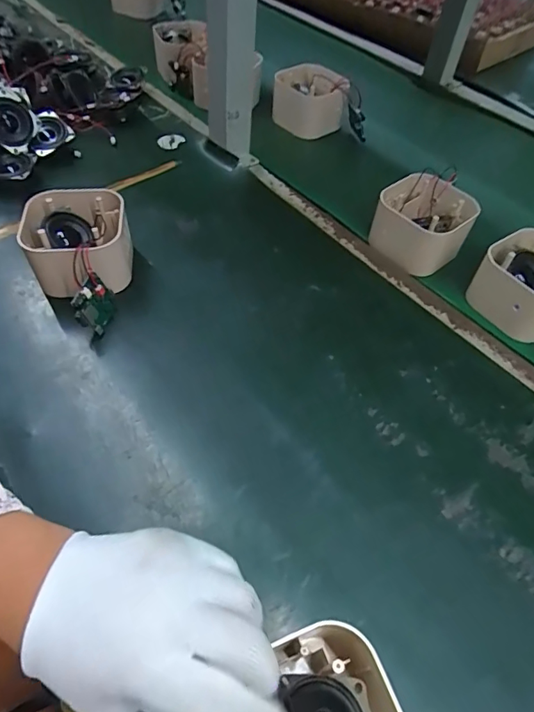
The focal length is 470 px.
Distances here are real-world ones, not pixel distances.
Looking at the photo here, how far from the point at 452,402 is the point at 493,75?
92.2 centimetres

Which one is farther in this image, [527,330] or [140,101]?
[140,101]

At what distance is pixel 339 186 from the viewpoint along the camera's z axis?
0.74 metres

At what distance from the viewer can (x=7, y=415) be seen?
37.1cm

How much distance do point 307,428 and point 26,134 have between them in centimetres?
47.0

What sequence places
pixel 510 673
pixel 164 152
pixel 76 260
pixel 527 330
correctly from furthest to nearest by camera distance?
1. pixel 164 152
2. pixel 527 330
3. pixel 76 260
4. pixel 510 673

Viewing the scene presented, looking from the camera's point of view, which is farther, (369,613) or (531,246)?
(531,246)

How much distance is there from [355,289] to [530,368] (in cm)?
17.9

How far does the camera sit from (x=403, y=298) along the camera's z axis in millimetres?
472

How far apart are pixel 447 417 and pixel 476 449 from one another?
3.3 centimetres

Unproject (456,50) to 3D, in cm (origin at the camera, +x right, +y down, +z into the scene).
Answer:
(30.8, -49.6, 76.1)

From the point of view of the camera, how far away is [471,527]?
0.34 meters

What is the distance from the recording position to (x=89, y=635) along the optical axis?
0.21m

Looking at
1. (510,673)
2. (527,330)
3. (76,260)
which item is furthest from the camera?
(527,330)

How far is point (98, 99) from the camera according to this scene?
644mm

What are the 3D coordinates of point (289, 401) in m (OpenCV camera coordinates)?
(0.019, 0.038, 0.393)

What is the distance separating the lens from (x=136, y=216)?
20.83 inches

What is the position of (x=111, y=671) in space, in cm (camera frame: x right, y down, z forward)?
(-6.7, 13.7, 20.2)

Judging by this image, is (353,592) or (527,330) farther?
(527,330)

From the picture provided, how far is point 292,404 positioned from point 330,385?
1.56 inches

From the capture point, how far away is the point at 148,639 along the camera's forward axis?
20.9cm

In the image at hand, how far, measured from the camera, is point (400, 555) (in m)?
0.32

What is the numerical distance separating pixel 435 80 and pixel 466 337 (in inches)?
23.05
